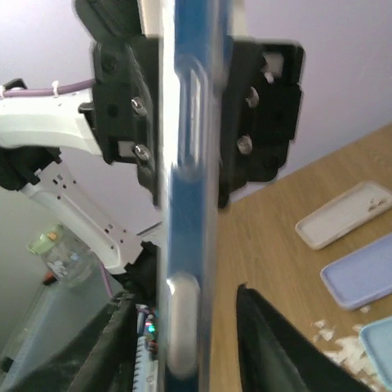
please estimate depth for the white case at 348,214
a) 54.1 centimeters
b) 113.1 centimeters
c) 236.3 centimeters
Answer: a) 54.1 centimeters
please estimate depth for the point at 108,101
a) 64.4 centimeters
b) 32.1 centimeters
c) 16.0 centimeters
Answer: c) 16.0 centimeters
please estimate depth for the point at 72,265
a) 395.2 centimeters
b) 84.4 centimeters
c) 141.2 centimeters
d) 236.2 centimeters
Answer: b) 84.4 centimeters
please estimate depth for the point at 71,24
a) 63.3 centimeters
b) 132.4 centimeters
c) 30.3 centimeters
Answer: a) 63.3 centimeters
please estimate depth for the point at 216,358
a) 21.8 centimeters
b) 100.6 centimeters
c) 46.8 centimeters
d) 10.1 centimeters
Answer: c) 46.8 centimeters
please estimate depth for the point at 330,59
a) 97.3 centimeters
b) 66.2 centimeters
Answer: b) 66.2 centimeters
